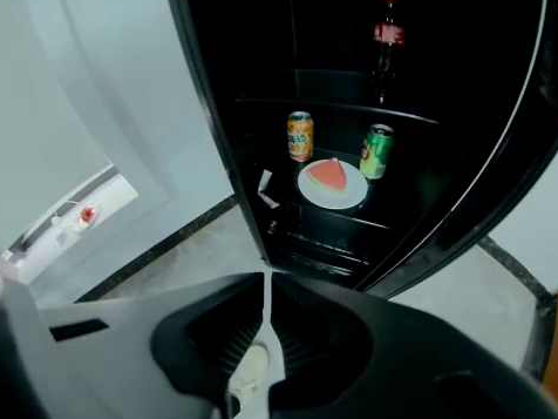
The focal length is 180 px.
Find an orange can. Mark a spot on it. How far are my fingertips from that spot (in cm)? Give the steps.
Where the fingertips would meet: pixel (261, 272), depth ≈ 10.7 cm
Orange can: pixel (300, 127), depth ≈ 38.7 cm
Forward = object depth − fingertip depth = 38.7 − 10.7 = 28.0 cm
Right of the fingertips ≈ 7.2 cm
Down from the fingertips ≈ -19.4 cm
Total distance = √(forward² + right² + down²) = √(28.0² + 7.2² + (-19.4)²) = 34.8 cm
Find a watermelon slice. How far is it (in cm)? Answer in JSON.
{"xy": [328, 173], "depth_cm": 36.2}
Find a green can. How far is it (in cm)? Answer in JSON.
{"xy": [379, 142], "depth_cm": 32.8}
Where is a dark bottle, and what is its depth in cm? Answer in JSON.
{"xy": [381, 88], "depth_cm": 29.7}
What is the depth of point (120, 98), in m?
0.404
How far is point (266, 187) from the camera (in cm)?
39.4
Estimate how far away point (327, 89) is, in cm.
36.4
